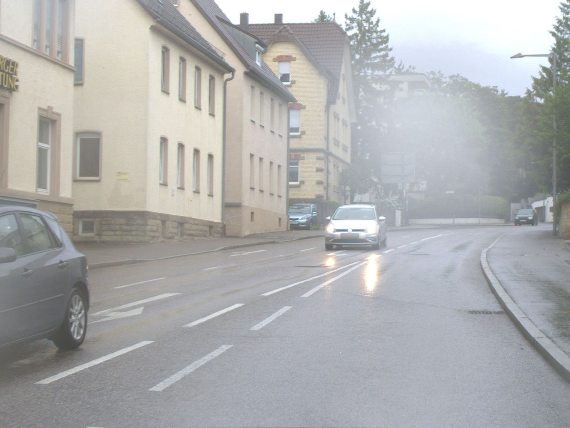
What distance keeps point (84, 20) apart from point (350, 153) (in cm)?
4843

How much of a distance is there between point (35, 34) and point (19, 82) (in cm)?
178

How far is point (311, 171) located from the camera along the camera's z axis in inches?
2931

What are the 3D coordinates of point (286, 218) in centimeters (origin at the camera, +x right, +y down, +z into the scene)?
(8, 20, 5914)

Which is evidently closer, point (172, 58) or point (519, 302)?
point (519, 302)

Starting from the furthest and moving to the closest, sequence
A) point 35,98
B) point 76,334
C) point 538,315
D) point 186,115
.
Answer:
point 186,115 → point 35,98 → point 538,315 → point 76,334

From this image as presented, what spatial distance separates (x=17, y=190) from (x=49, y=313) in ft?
58.5

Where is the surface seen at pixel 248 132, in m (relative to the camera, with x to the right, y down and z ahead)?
(-1.59, -3.46, 52.51)

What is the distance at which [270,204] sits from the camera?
55739mm

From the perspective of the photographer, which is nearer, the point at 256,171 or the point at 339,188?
the point at 256,171

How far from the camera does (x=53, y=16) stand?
3060 cm

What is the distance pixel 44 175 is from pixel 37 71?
8.34 ft

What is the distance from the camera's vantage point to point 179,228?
41.4m

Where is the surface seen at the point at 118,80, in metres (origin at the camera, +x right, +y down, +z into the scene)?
(-5.39, -4.29, 39.45)

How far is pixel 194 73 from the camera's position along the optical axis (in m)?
43.6

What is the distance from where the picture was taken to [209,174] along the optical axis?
45517 mm

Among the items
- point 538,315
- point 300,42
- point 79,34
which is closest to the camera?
point 538,315

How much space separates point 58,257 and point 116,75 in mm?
28464

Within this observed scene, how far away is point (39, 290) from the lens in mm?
10976

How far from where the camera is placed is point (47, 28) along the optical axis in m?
30.3

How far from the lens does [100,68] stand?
130 feet

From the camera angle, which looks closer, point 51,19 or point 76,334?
point 76,334

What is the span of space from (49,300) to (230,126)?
37553 millimetres
